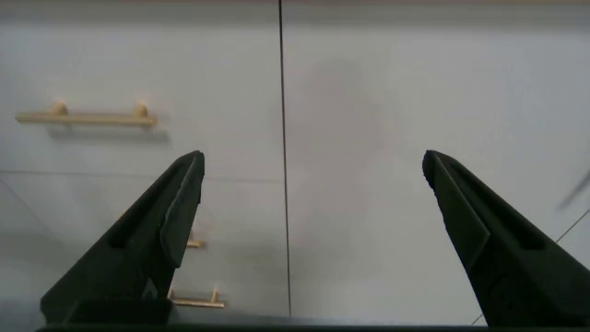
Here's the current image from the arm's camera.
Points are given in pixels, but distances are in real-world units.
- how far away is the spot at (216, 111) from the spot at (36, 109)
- About 184 mm.
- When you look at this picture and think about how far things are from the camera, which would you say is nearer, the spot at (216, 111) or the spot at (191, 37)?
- The spot at (191, 37).
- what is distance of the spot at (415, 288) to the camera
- About 571 mm.
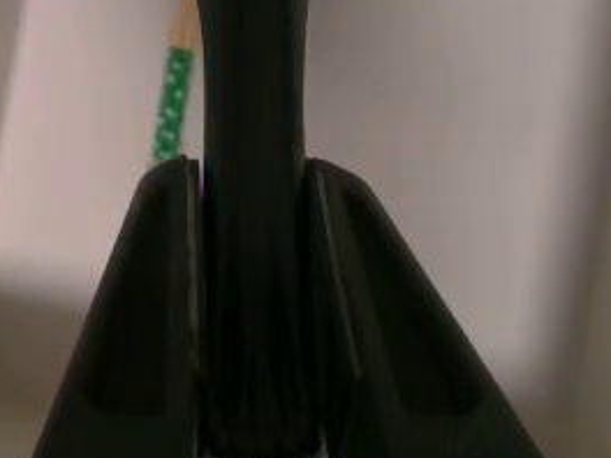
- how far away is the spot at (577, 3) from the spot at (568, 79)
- About 40 mm.
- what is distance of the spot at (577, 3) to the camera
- About 412 mm.
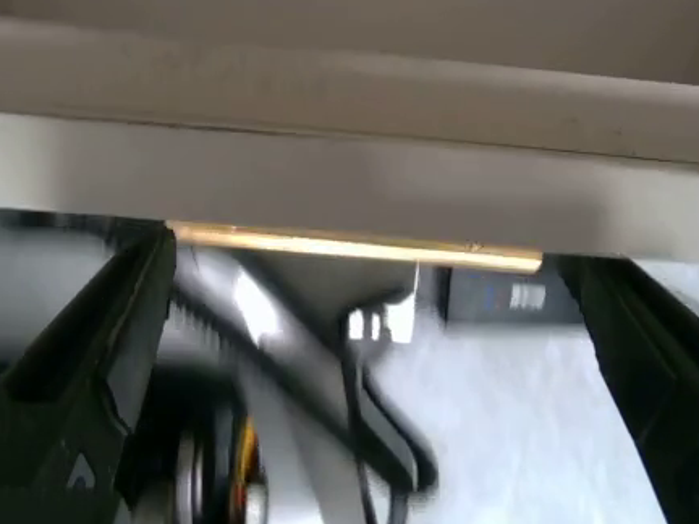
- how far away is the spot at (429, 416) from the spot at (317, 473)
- About 323 mm.
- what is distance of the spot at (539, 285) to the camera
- About 707 mm.
